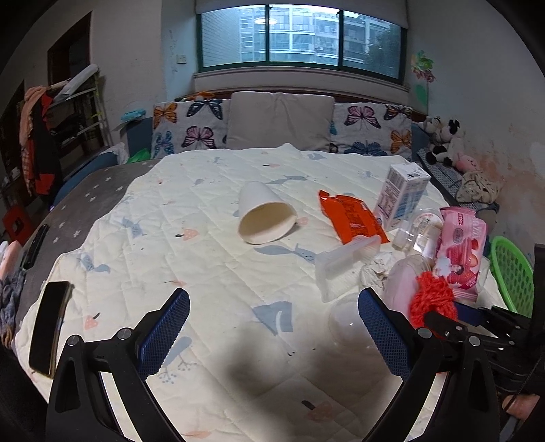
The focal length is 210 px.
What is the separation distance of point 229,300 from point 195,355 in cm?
7.4

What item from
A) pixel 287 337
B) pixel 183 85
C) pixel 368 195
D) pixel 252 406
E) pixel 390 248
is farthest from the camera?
pixel 183 85

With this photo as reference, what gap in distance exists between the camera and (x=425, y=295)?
165 millimetres

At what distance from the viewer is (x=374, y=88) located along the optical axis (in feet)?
4.692

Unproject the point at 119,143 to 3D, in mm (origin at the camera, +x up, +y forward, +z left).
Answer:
(699, 1232, 1208)

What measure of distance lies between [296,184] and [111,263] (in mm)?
361

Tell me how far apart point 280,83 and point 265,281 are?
187.1 centimetres

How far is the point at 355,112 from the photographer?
958 millimetres

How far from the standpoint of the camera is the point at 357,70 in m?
1.421

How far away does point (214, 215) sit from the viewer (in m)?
0.336

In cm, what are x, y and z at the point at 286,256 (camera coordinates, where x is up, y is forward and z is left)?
(-3.2, 26.8, -2.0)

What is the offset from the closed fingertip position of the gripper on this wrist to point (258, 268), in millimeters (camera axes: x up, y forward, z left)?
(-11, 124, 16)

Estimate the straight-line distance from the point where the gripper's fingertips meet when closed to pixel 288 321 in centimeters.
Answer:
9.3

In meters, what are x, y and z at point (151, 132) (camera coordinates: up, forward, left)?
(0.675, 1.135, 0.814)

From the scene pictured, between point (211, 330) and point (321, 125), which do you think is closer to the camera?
point (211, 330)

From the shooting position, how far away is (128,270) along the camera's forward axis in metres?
0.244

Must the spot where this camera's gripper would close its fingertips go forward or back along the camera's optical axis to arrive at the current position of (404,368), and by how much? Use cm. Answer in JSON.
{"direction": "back", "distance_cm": 7.8}

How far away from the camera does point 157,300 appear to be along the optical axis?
8.48 inches

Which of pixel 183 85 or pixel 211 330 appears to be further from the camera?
pixel 183 85

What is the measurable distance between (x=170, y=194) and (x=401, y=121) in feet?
4.154

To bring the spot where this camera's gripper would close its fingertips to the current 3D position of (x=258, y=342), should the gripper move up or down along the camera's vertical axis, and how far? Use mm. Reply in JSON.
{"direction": "down", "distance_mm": 74}

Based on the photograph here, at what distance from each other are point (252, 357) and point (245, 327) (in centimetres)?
3.3

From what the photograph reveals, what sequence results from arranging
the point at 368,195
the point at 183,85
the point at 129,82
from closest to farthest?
the point at 368,195 < the point at 129,82 < the point at 183,85

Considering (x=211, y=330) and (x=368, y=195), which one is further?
(x=368, y=195)

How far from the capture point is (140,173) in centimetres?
49.5

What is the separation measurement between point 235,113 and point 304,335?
45.56 inches

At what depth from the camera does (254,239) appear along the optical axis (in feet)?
0.942
